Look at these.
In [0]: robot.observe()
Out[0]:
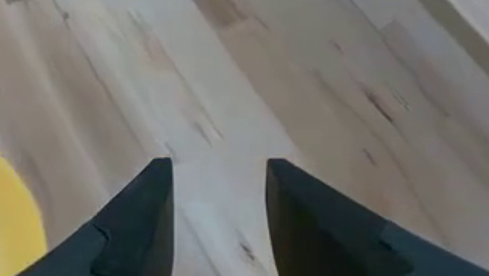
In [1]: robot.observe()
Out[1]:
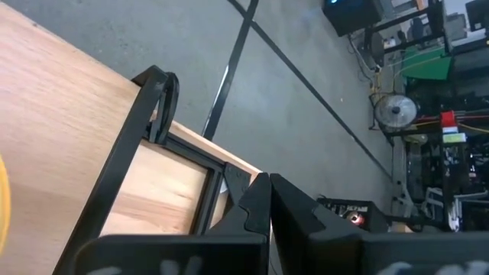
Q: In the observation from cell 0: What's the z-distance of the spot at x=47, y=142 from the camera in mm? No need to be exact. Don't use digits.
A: three hundred eight millimetres
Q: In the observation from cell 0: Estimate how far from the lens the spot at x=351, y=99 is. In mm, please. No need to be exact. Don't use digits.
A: three hundred ninety-four millimetres
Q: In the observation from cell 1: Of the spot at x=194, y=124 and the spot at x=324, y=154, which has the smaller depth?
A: the spot at x=194, y=124
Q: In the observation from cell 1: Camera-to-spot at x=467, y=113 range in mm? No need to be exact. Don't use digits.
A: three thousand four hundred sixty-three millimetres
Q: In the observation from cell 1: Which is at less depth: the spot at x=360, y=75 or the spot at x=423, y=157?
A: the spot at x=360, y=75
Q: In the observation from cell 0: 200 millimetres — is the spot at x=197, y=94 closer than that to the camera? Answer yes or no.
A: no
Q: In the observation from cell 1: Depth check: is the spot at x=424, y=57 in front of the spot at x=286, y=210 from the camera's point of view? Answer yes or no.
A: no
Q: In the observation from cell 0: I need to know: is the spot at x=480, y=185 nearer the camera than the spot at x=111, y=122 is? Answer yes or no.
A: no
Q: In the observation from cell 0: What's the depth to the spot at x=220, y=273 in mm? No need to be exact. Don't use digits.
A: three hundred eleven millimetres
